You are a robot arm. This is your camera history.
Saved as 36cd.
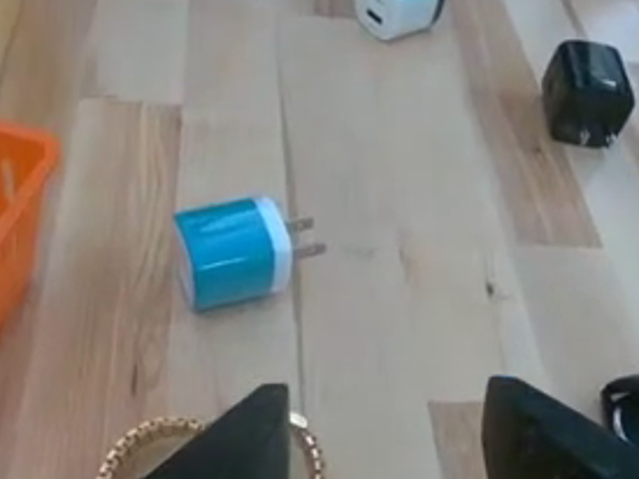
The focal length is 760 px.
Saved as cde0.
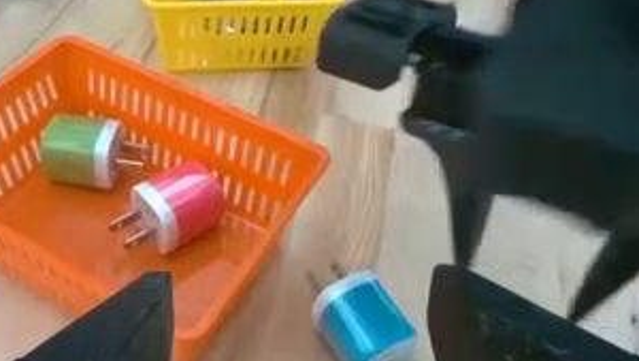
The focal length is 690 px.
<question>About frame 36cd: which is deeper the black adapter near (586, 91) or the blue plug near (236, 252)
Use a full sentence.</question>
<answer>Depth comparison of the black adapter near (586, 91) and the blue plug near (236, 252): the farther is the black adapter.</answer>
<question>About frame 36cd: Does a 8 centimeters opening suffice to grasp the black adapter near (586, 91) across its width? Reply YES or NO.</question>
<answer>YES</answer>
